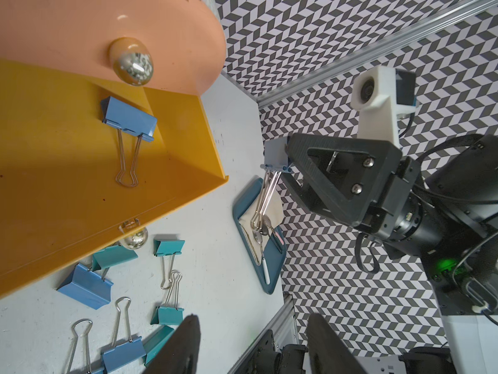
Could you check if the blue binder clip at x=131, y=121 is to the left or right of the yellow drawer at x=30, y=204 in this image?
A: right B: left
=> A
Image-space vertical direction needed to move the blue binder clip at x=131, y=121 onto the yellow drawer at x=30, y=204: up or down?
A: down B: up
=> A
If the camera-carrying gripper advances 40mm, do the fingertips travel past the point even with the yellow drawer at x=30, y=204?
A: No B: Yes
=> A
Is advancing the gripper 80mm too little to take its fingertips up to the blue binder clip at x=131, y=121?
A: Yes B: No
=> A
